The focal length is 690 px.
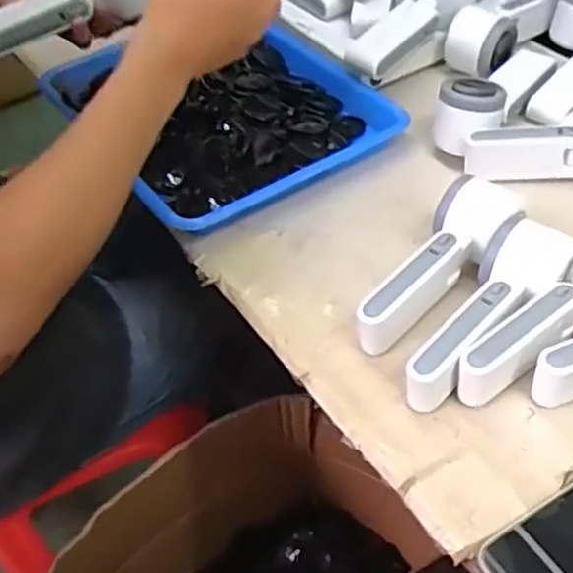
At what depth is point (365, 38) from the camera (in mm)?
726

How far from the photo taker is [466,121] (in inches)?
24.56

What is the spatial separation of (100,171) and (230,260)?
148 mm

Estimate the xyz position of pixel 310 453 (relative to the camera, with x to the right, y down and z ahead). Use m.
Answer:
(0.034, 0.230, 0.925)

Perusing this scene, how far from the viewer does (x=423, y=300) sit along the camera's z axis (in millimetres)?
505

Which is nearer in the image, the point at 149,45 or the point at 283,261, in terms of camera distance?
the point at 149,45

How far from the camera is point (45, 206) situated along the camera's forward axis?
435 millimetres

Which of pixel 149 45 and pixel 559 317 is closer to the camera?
pixel 559 317

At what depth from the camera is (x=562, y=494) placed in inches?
15.57

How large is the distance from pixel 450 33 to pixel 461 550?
545mm

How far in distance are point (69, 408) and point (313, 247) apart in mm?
280

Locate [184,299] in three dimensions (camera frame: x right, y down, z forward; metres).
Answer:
(-0.123, 0.020, 0.856)

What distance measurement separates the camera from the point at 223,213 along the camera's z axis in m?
0.601

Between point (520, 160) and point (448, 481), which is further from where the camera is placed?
point (520, 160)

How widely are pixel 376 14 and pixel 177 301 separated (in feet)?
1.255

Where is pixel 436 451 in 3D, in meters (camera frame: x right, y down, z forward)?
(0.098, 0.108, 0.435)

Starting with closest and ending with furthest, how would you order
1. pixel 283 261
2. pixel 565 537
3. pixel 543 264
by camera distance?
1. pixel 565 537
2. pixel 543 264
3. pixel 283 261

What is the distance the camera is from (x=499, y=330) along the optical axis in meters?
0.451

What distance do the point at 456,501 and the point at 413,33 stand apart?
49.1 centimetres

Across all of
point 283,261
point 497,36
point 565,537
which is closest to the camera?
point 565,537

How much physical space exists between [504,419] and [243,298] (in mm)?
224

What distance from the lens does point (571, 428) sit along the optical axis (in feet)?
1.413

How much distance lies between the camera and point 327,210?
0.621 m
